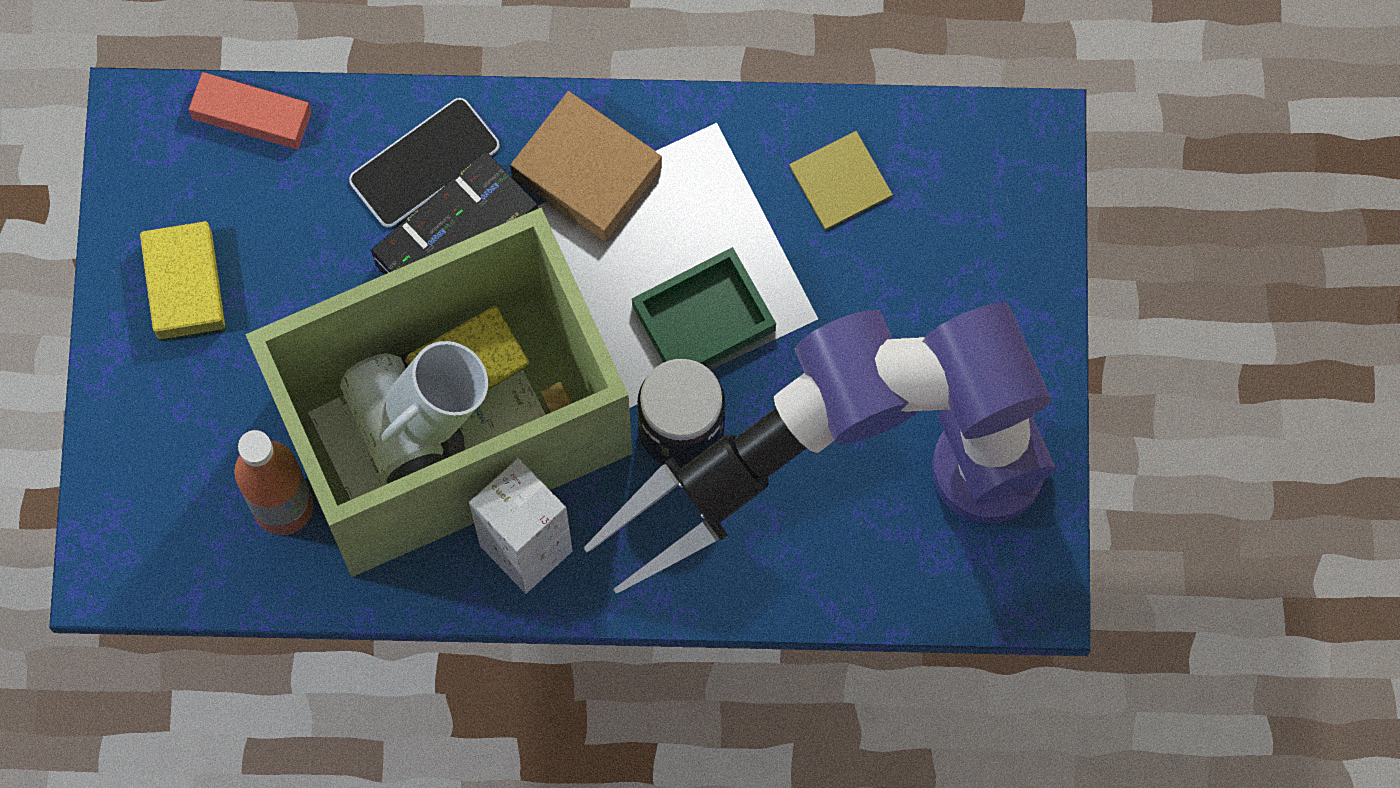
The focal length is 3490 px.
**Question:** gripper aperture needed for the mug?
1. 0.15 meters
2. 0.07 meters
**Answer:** 2

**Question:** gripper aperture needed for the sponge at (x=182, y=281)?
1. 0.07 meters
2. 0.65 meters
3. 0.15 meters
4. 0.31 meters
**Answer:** 1

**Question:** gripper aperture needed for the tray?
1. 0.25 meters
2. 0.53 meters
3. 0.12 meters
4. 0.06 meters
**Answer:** 3

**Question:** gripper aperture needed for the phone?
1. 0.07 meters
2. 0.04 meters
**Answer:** 1

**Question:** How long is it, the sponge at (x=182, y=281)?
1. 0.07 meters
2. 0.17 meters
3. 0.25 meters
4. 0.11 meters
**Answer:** 4

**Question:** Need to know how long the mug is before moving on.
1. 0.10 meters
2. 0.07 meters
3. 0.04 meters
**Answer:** 1

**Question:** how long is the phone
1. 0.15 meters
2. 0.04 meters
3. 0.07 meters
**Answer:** 1

